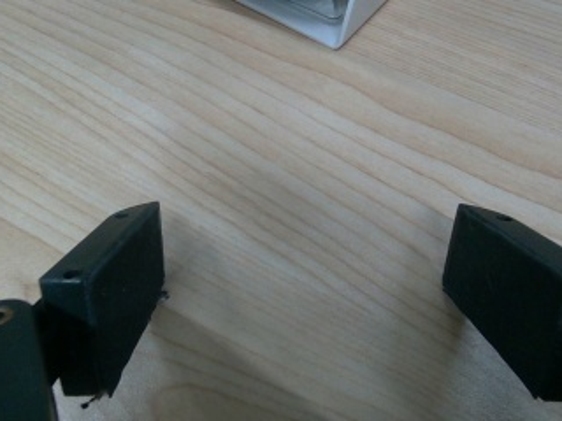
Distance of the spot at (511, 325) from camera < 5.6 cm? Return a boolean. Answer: false
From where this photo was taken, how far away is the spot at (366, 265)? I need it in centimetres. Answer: 10.9 cm
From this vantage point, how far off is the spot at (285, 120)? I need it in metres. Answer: 0.130 m
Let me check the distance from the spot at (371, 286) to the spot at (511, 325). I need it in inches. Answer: 1.5 in
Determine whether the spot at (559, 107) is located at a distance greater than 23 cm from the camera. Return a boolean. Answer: false
